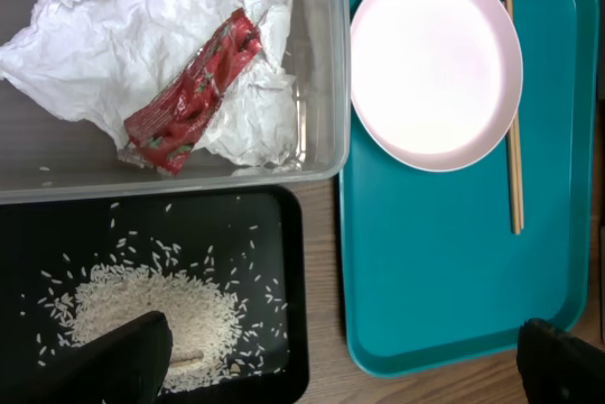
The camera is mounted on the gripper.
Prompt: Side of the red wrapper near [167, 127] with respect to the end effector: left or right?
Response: The answer is left.

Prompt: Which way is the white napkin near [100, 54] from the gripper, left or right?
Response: Left, that's it.

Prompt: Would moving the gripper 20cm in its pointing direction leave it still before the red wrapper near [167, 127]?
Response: no

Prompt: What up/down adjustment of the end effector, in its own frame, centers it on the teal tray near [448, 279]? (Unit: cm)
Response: Go 17.1cm down.

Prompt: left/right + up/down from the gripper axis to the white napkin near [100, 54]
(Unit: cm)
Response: The gripper should go 17.4cm left and 5.5cm up.

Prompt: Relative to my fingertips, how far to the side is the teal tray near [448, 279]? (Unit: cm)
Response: Close to 10.9cm right.

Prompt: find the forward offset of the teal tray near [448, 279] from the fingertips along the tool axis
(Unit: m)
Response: 0.241m more.

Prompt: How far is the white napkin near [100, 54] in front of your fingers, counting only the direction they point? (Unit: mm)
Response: 204mm.

